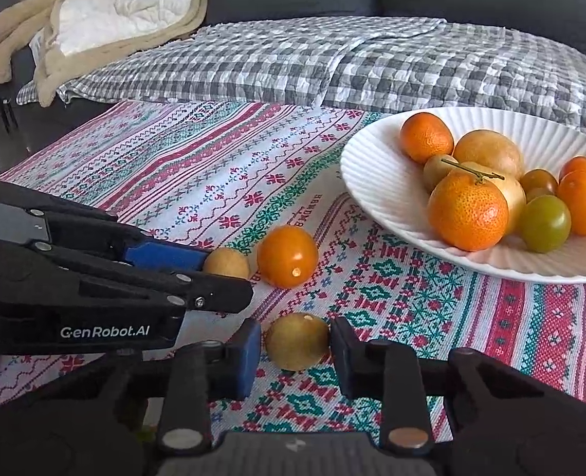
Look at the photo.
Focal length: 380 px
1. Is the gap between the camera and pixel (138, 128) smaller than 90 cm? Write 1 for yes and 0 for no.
1
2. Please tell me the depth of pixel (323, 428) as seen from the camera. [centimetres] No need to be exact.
Estimated at 14 cm.
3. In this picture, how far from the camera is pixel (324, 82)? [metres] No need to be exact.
Pixel (324, 82) sits about 0.40 m away.
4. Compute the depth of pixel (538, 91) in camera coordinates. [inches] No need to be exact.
Approximately 12 in.
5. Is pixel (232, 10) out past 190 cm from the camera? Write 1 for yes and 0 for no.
0
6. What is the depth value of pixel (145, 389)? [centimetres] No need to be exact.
8 cm or so.
